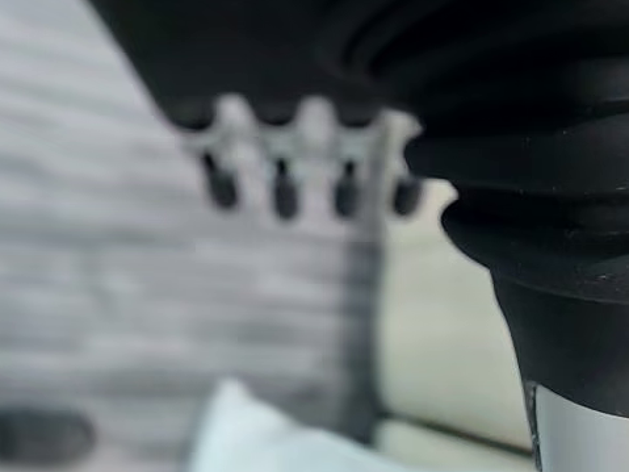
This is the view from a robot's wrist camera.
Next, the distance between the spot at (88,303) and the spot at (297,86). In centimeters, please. about 51.8 cm
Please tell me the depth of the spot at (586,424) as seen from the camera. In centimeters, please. about 8.5 cm
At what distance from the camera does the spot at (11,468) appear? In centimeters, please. about 43.7 cm
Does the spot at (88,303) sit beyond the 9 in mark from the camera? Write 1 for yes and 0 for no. 1
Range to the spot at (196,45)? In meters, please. about 0.086 m
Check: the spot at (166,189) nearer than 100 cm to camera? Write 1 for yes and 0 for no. 1
